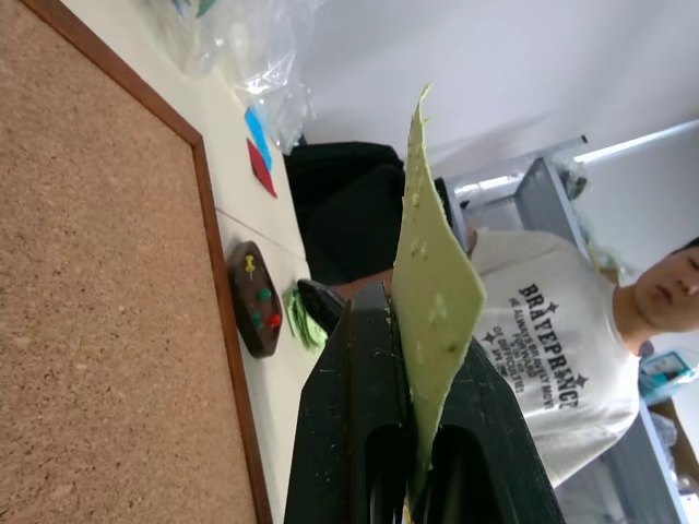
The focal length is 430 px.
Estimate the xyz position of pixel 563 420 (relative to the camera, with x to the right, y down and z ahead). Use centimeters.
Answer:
(42.8, 31.8, 85.2)

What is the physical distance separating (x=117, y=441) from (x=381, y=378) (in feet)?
0.506

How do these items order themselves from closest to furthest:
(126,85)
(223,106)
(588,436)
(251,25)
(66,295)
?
1. (66,295)
2. (126,85)
3. (251,25)
4. (223,106)
5. (588,436)

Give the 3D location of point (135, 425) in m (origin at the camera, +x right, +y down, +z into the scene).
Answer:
(-0.092, 0.071, 0.184)

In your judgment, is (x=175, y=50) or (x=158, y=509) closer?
(x=158, y=509)

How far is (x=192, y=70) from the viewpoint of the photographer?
36.2 cm

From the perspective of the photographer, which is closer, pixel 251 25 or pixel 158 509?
pixel 158 509

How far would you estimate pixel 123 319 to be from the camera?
194 millimetres

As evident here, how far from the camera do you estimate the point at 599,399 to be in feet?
2.786

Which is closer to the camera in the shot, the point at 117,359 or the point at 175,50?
the point at 117,359

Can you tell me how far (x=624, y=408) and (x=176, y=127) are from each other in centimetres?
96.5

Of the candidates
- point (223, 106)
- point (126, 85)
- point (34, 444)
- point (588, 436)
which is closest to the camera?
point (34, 444)

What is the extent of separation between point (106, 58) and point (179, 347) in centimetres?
16.2

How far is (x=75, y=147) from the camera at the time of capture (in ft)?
0.622

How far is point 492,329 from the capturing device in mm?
871

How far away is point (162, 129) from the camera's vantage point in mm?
282

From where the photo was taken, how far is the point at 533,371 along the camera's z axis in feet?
2.775

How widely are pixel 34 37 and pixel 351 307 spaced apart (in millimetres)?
198

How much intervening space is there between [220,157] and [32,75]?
238 millimetres

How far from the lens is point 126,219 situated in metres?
0.214

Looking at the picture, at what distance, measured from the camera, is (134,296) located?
206 mm

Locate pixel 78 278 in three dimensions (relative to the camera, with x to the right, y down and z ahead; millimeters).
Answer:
(-109, 7, 172)

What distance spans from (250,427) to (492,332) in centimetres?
67.7
